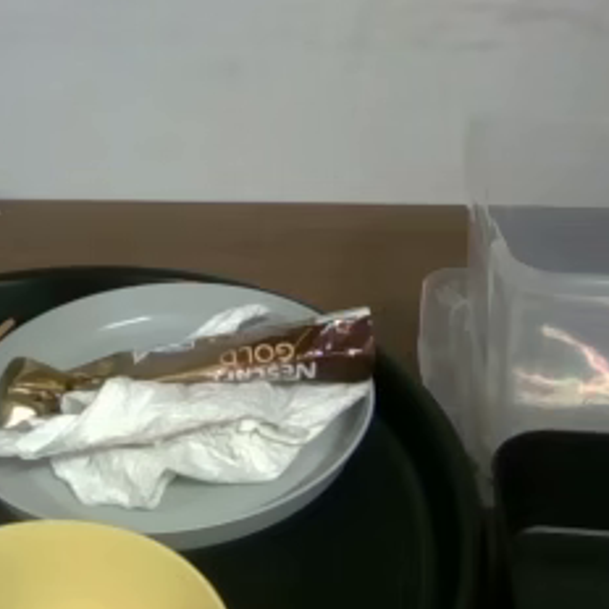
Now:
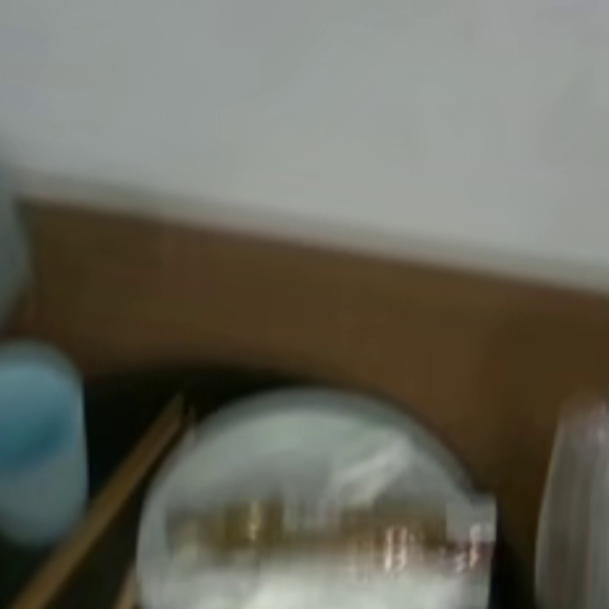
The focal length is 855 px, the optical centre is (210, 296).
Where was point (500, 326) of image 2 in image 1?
[349, 235]
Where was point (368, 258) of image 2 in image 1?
[210, 205]
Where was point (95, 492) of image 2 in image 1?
out of view
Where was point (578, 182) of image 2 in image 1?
[399, 88]
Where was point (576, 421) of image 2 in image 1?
[438, 282]
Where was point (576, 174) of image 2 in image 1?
[395, 79]
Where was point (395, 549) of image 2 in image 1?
[262, 372]
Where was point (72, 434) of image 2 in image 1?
out of view
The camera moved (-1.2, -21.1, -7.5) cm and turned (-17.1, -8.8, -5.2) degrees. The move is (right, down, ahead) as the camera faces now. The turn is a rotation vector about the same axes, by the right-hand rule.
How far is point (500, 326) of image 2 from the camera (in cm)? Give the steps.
In image 1: (349, 235)
Lens distortion: small
With the camera's turn undone = (349, 235) rotated by (17.1, 8.8, 5.2) degrees = (522, -22)
Disparity in y = -22 − 326 = -348 px
Pixels from centre = -22 − 296 = -318 px
Depth = (focal length × move down − pixels from centre × move ahead) ÷ disparity = (855 × (-21.1) − (-318) × (-7.5)) ÷ (-348) = (-18040.5 − 2385) ÷ (-348) = -20425.5 ÷ (-348) = 58.7 cm
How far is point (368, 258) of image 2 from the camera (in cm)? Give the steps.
In image 1: (210, 205)
Lens distortion: small
With the camera's turn undone = (210, 205) rotated by (17.1, 8.8, 5.2) degrees = (370, -67)
Disparity in y = -67 − 258 = -325 px
Pixels from centre = -67 − 296 = -363 px
Depth = (focal length × move down − pixels from centre × move ahead) ÷ disparity = (855 × (-21.1) − (-363) × (-7.5)) ÷ (-325) = (-18040.5 − 2722.5) ÷ (-325) = -20763 ÷ (-325) = 63.9 cm
